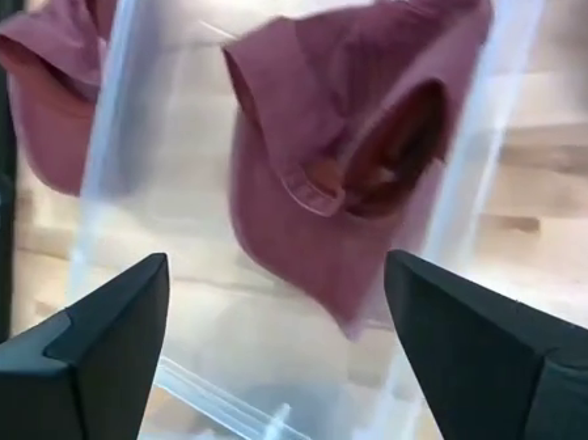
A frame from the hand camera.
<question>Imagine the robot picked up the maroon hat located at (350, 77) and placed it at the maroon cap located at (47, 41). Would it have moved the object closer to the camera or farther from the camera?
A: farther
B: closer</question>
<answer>A</answer>
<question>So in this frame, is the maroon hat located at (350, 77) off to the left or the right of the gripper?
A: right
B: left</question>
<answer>A</answer>
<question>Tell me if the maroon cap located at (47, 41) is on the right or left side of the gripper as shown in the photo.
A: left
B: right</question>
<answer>A</answer>
